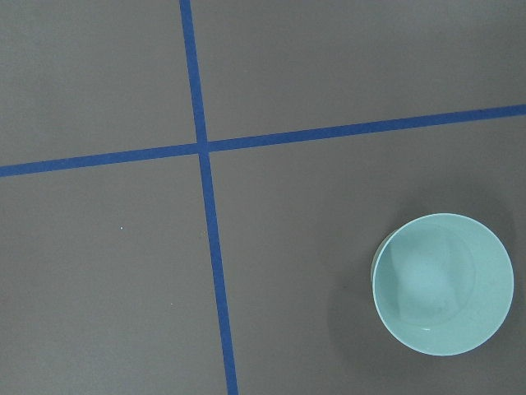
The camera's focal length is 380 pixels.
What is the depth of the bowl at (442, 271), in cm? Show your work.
Real size ≈ 12.7 cm
Edge pixels: (372, 284), (513, 284)
Apparent size = 513 − 372 = 141 px
Depth = focal length × real size / apparent size = 380 × 12.7 / 141 = 34.2 cm
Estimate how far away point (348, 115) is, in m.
0.372
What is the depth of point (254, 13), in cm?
37.0
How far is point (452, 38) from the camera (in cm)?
37.1
